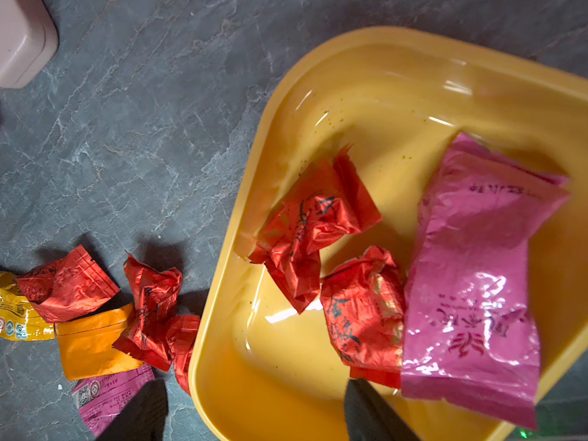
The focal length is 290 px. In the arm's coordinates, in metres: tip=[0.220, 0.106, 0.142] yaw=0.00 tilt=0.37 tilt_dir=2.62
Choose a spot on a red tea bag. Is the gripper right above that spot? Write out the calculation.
Red tea bag: pixel (326, 208)
Spot straight below the gripper: (297, 289)
Offset right in the image: about 0.013 m
Offset up in the image: about 0.045 m
Image right, in the arm's axes = (cos(yaw), sin(yaw)) = (cos(0.00), sin(0.00)) = (1.000, 0.000)
Image up, in the arm's axes = (-sin(yaw), cos(yaw)) = (0.000, 1.000)
Move = offset right * image right + offset up * image up = 0.013 * (1.000, 0.000) + 0.045 * (0.000, 1.000) = (0.013, 0.045) m
New position = tip + move = (0.220, 0.106) + (0.013, 0.045) = (0.233, 0.151) m
Distance to move = sqrt(0.013^2 + 0.045^2) = 0.047 m
Lined up (within 0.02 m)? 0.047 >= 0.02, so no
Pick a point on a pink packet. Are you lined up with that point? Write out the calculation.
Pink packet: pixel (471, 336)
Spot straight below the gripper: (297, 289)
Offset right in the image: about 0.086 m
Offset up in the image: about -0.007 m
Image right, in the arm's axes = (cos(yaw), sin(yaw)) = (cos(0.00), sin(0.00)) = (1.000, 0.000)
Image up, in the arm's axes = (-sin(yaw), cos(yaw)) = (0.000, 1.000)
Move = offset right * image right + offset up * image up = 0.086 * (1.000, 0.000) + (-0.007) * (0.000, 1.000) = (0.086, -0.007) m
New position = tip + move = (0.220, 0.106) + (0.086, -0.007) = (0.306, 0.099) m
Distance to move = sqrt(0.086^2 + (-0.007)^2) = 0.086 m
Lined up (within 0.02 m)? 0.086 >= 0.02, so no
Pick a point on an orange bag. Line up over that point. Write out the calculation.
Orange bag: pixel (87, 336)
Spot straight below the gripper: (297, 289)
Offset right in the image: about -0.203 m
Offset up in the image: about -0.089 m
Image right, in the arm's axes = (cos(yaw), sin(yaw)) = (cos(0.00), sin(0.00)) = (1.000, 0.000)
Image up, in the arm's axes = (-sin(yaw), cos(yaw)) = (0.000, 1.000)
Move = offset right * image right + offset up * image up = -0.203 * (1.000, 0.000) + (-0.089) * (0.000, 1.000) = (-0.203, -0.089) m
New position = tip + move = (0.220, 0.106) + (-0.203, -0.089) = (0.017, 0.017) m
Distance to move = sqrt((-0.203)^2 + (-0.089)^2) = 0.222 m
Already lined up (within 0.02 m)? 0.222 >= 0.02, so no
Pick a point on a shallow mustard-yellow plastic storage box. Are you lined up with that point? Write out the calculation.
Shallow mustard-yellow plastic storage box: pixel (386, 90)
Spot straight below the gripper: (297, 289)
Offset right in the image: about 0.039 m
Offset up in the image: about 0.105 m
Image right, in the arm's axes = (cos(yaw), sin(yaw)) = (cos(0.00), sin(0.00)) = (1.000, 0.000)
Image up, in the arm's axes = (-sin(yaw), cos(yaw)) = (0.000, 1.000)
Move = offset right * image right + offset up * image up = 0.039 * (1.000, 0.000) + 0.105 * (0.000, 1.000) = (0.039, 0.105) m
New position = tip + move = (0.220, 0.106) + (0.039, 0.105) = (0.259, 0.211) m
Distance to move = sqrt(0.039^2 + 0.105^2) = 0.112 m
Lined up (within 0.02 m)? 0.112 >= 0.02, so no
